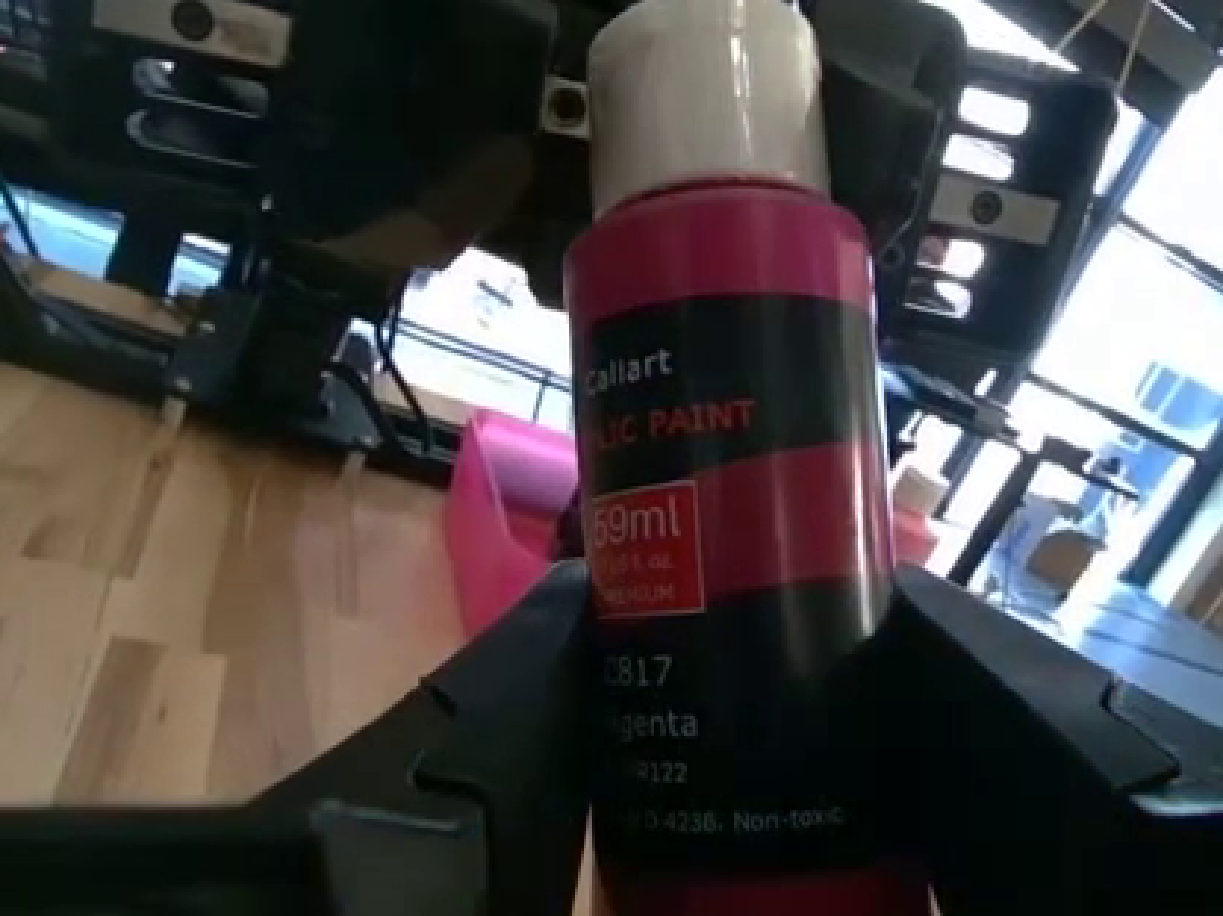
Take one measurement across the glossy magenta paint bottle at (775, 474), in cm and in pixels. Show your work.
True span ≈ 3.0 cm
Opposite edges: (578, 489), (886, 467)
Apparent span = √((886 − 578)² + (489 − 467)²) = 309 px
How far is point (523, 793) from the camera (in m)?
0.066
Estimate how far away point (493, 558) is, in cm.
47.1
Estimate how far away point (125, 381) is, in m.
0.547
